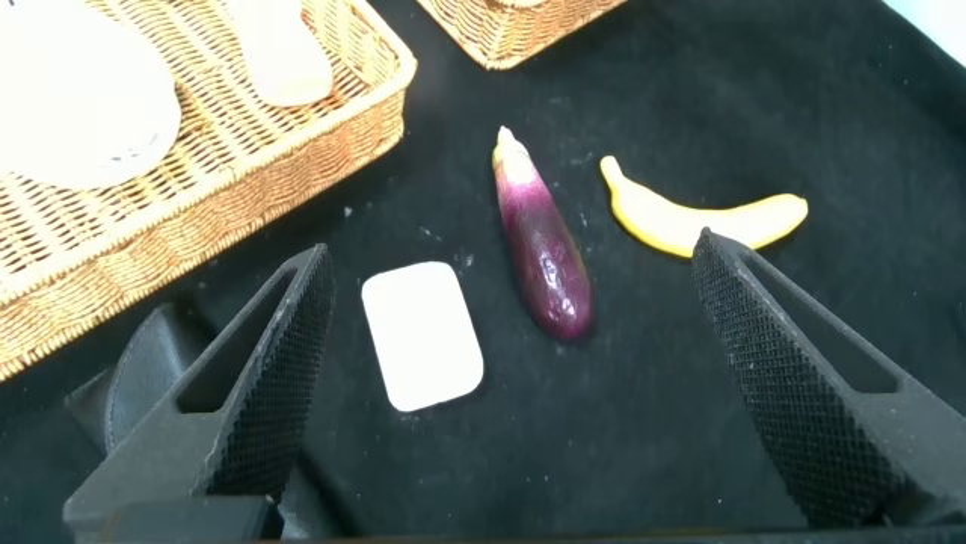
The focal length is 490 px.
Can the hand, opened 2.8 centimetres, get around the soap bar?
no

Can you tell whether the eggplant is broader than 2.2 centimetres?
yes

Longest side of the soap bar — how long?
approximately 8.7 centimetres

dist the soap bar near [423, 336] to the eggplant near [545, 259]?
approximately 9.3 centimetres

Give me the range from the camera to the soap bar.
approximately 29.3 centimetres

